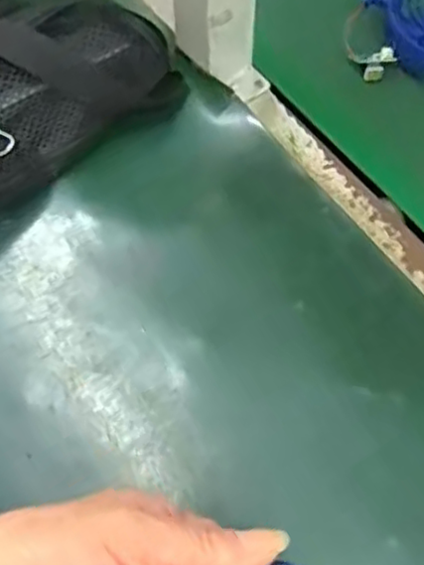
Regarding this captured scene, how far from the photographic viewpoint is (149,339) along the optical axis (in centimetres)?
39.6

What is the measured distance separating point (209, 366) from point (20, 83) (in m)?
0.204

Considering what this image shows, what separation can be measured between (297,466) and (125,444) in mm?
99

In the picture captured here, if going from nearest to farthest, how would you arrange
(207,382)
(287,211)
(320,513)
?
1. (320,513)
2. (207,382)
3. (287,211)

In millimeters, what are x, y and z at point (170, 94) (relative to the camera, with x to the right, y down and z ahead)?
(-27, -125, 466)

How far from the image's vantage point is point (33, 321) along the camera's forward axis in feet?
1.332

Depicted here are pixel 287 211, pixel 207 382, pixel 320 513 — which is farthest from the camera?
pixel 287 211

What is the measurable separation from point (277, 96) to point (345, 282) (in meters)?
0.150

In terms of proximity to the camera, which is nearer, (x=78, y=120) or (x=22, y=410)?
(x=22, y=410)

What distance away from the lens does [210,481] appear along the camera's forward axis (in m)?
0.362

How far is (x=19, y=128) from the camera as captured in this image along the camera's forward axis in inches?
16.53

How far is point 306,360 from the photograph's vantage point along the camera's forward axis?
383mm

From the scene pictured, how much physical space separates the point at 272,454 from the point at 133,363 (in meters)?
0.098

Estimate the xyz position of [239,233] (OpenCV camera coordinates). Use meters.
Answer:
(0.018, -0.029, 0.418)

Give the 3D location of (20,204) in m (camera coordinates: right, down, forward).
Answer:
(-0.121, -0.048, 0.432)

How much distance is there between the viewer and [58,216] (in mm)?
436

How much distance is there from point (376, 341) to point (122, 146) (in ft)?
0.700

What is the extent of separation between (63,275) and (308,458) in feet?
0.617

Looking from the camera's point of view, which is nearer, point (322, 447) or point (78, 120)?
point (322, 447)

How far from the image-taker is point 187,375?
38.6 cm

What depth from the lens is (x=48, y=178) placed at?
437mm

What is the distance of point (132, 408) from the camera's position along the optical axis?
0.379m

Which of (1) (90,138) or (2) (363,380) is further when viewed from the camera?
(1) (90,138)
